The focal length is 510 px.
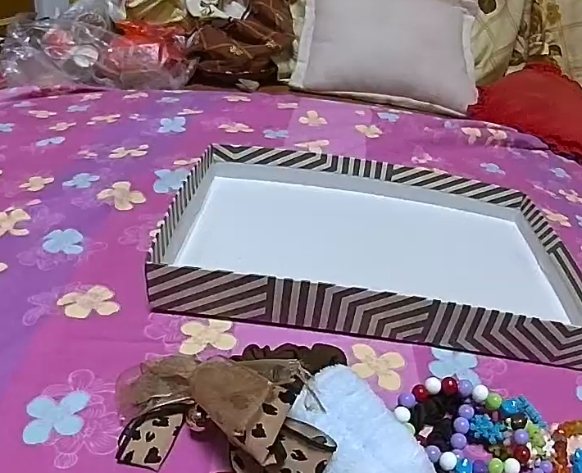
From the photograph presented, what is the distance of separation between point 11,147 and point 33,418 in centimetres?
47.4

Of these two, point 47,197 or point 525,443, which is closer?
point 525,443

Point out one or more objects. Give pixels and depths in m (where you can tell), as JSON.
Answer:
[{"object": "white fluffy hair tie", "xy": [370, 443]}, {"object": "striped box lid tray", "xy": [370, 306], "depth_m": 0.303}, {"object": "leopard bow", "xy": [255, 432], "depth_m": 0.187}]

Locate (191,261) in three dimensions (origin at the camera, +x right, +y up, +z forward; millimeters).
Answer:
(-74, -18, 373)

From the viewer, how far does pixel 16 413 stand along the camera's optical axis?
234 mm

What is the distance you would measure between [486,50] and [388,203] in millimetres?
856

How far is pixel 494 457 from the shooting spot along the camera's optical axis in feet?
0.801

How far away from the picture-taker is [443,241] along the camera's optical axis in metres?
0.444

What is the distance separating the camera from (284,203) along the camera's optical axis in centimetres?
46.8

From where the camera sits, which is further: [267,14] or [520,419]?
[267,14]

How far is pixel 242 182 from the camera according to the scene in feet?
1.633

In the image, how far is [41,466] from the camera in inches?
8.14

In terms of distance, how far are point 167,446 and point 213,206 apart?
26.2cm

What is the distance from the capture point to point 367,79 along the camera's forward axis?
102.0 centimetres

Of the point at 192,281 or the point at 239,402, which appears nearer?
the point at 239,402

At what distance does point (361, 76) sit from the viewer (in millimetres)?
1019

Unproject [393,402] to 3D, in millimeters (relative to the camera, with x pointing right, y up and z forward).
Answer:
(61, -92, 273)

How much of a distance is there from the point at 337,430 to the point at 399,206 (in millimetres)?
317
